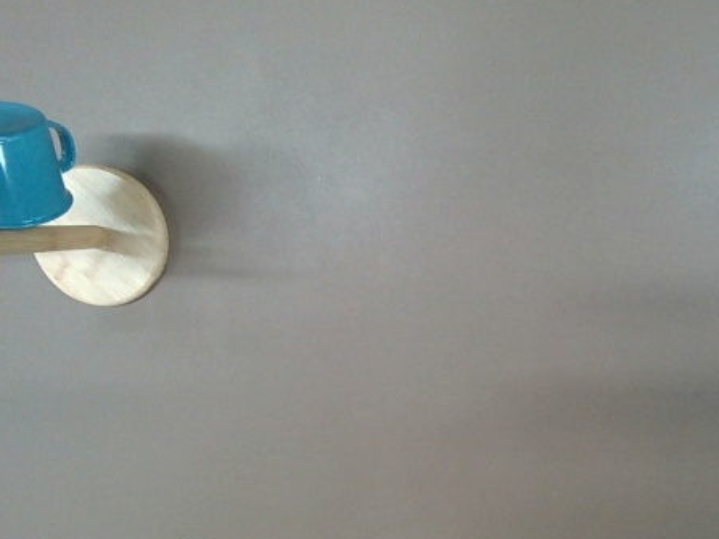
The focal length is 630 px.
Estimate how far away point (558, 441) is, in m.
0.60
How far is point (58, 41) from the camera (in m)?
0.56
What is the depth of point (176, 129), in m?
0.57
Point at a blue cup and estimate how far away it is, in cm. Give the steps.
Location: (0, 148)
Endpoints: (6, 103), (6, 227)
Span in pixels = 227 − 103 = 124 px
Physical span ≈ 8.9 cm
Depth = focal length × physical span ÷ span in pixels = 630 × 8.9 ÷ 124 = 45.2 cm
